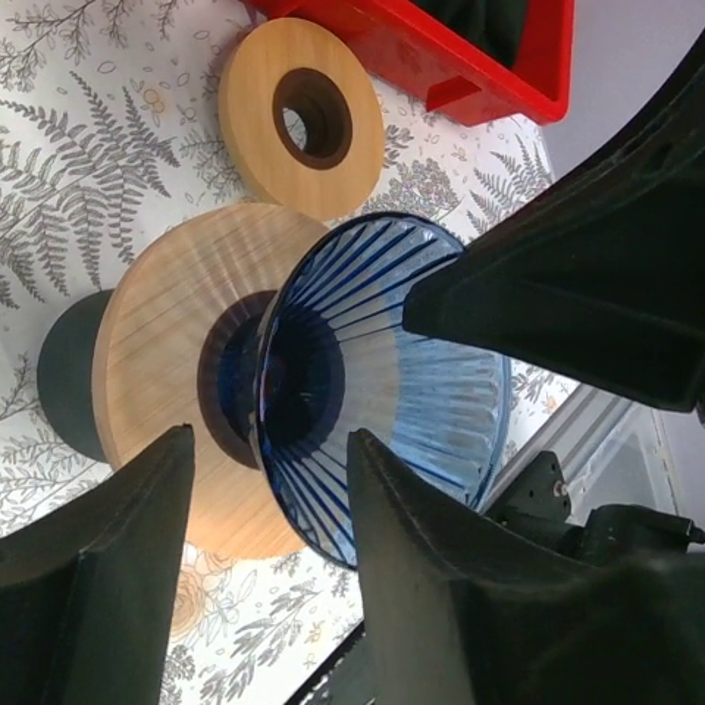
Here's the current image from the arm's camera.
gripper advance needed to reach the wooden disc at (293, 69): 11.3 inches.
